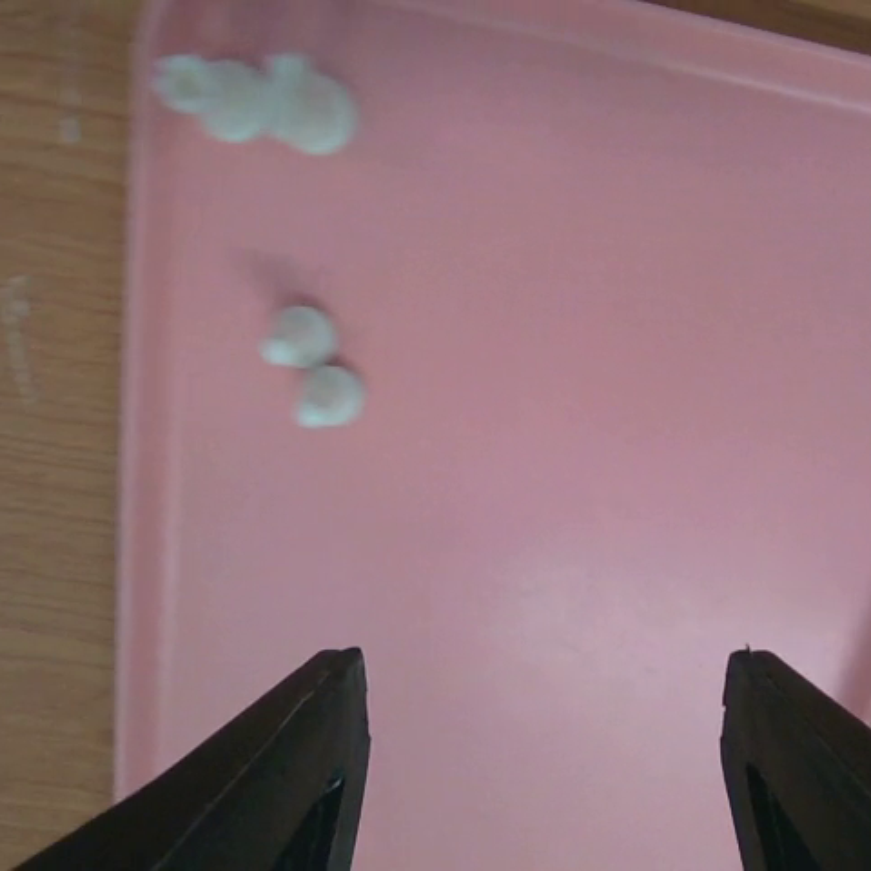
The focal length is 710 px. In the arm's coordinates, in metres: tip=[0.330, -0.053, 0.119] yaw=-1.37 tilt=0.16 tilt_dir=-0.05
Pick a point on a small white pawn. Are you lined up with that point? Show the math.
Small white pawn: pixel (329, 400)
Where the gripper would land: (533, 460)
Gap right in the image ≈ -0.051 m
Gap up in the image ≈ 0.020 m
Image right, in the arm's axes = (cos(yaw), sin(yaw)) = (cos(-1.37), sin(-1.37)) = (0.199, -0.980)
Image up, in the arm's axes = (-sin(yaw), cos(yaw)) = (0.980, 0.199)
Move = gap right × image right + gap up × image up = -0.051 × (0.199, -0.980) + 0.020 × (0.980, 0.199) = (0.009, 0.054) m
Goal = tip + move = (0.330, -0.053) + (0.009, 0.054) = (0.339, 0.001) m
Distance to move = √(0.009² + 0.054²) = 0.055 m
Lined up (within 0.02 m)? 0.055 ≥ 0.02, so no
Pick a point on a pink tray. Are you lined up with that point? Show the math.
Pink tray: pixel (685, 289)
Where the gripper would land: (533, 460)
Gap right in the image ≈ 0.040 m
Gap up in the image ≈ 0.045 m
Image right, in the arm's axes = (cos(yaw), sin(yaw)) = (cos(-1.37), sin(-1.37)) = (0.199, -0.980)
Image up, in the arm's axes = (-sin(yaw), cos(yaw)) = (0.980, 0.199)
Move = gap right × image right + gap up × image up = 0.040 × (0.199, -0.980) + 0.045 × (0.980, 0.199) = (0.052, -0.030) m
Goal = tip + move = (0.330, -0.053) + (0.052, -0.030) = (0.382, -0.083) m
Distance to move = √(0.052² + (-0.030)²) = 0.060 m
Lined up (within 0.02 m)? 0.060 ≥ 0.02, so no
